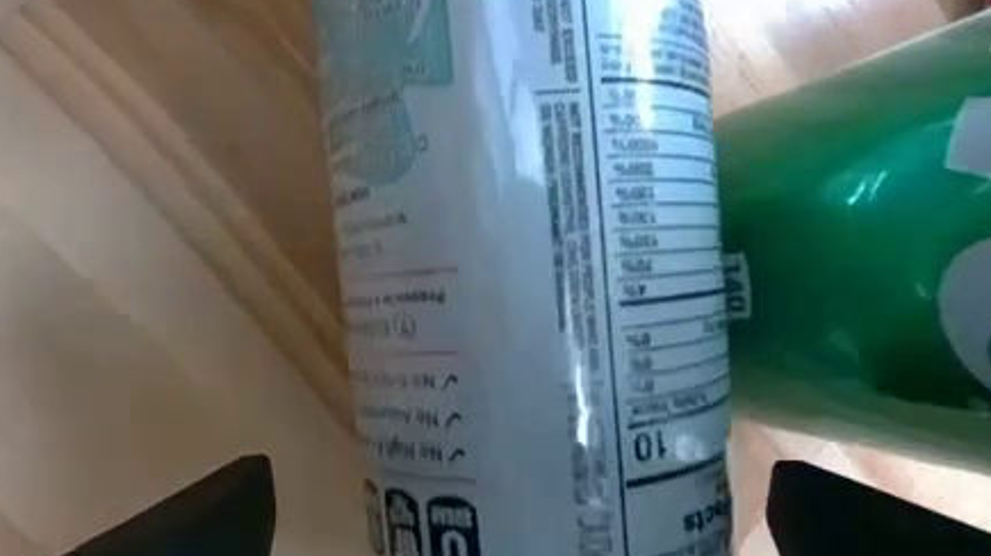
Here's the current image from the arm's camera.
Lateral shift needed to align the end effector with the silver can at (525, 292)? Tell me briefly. Roughly 0.4 cm left for the silver can at (525, 292).
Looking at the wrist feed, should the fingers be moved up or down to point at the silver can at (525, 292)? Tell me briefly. Up in the wrist-cam view.
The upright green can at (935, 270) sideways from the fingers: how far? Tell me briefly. Close to 4.0 cm right.
